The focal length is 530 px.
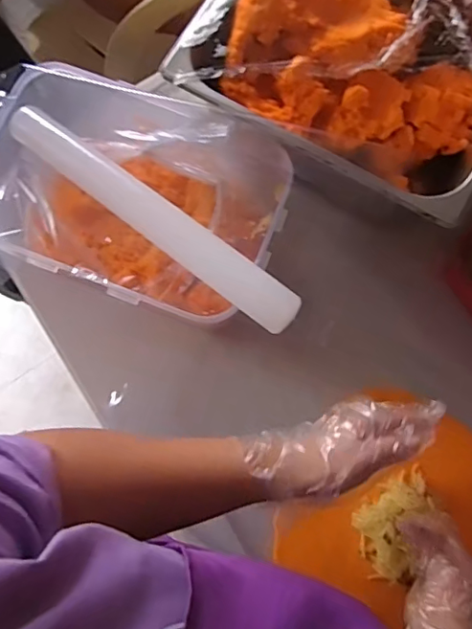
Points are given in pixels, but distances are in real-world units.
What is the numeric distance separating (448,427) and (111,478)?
41.6cm

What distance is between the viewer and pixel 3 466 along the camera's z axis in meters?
0.338

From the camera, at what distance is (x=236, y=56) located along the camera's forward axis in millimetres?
535

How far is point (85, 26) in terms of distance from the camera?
3.808ft

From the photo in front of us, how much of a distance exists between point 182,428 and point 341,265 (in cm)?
25.6

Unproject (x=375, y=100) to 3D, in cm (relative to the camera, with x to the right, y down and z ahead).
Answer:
(14.8, -22.5, 55.1)

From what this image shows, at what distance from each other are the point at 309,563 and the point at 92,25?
3.771 feet

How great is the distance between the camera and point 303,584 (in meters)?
0.315

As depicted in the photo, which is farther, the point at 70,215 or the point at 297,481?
the point at 70,215

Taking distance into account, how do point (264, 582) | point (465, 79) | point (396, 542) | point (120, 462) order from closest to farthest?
point (264, 582)
point (120, 462)
point (396, 542)
point (465, 79)

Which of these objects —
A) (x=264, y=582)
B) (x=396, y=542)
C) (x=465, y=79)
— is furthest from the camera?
(x=465, y=79)

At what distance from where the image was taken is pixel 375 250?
0.592m

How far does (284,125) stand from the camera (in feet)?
1.743

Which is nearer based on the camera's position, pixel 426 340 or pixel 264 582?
pixel 264 582

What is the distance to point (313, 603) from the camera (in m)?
0.297

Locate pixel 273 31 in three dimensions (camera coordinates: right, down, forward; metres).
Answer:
(0.039, -0.288, 0.534)

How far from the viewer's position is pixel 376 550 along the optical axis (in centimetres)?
53.6

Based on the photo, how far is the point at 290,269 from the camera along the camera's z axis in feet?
1.938

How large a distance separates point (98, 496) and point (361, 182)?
35.2 cm

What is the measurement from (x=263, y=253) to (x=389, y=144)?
0.212 metres

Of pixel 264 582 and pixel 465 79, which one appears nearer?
pixel 264 582

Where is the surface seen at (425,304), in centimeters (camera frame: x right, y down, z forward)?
(21.7, -1.1, 60.2)

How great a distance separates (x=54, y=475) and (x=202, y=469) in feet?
0.341
